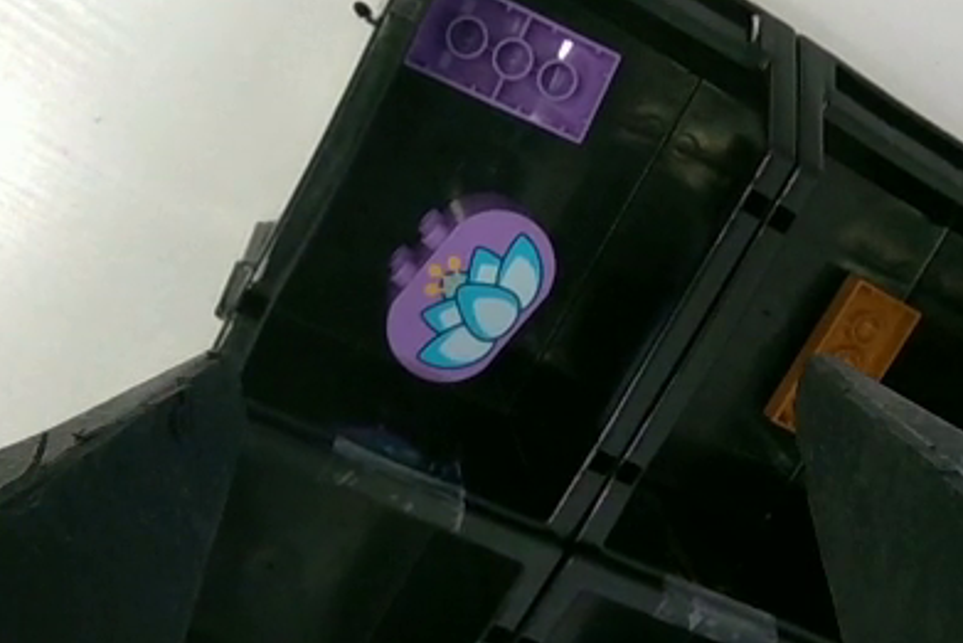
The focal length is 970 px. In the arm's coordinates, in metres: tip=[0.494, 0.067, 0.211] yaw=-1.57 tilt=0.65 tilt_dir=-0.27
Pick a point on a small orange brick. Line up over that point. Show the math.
Small orange brick: at (865, 326)
Where the gripper would land: (425, 169)
Error right in the picture ≈ 0.166 m
Error up in the picture ≈ -0.065 m
Picture right, in the arm's axes = (cos(yaw), sin(yaw)) = (cos(-1.57), sin(-1.57)) = (0.001, -1.000)
Picture up, in the arm's axes = (-sin(yaw), cos(yaw)) = (1.000, 0.001)
Move = error right × picture right + error up × picture up = 0.166 × (0.001, -1.000) + (-0.065) × (1.000, 0.001) = (-0.065, -0.166) m
New position = tip + move = (0.494, 0.067) + (-0.065, -0.166) = (0.429, -0.099) m
Length of the move = √((-0.065)² + (-0.166)²) = 0.178 m
Lined up already (within 0.02 m)? 0.178 ≥ 0.02, so no
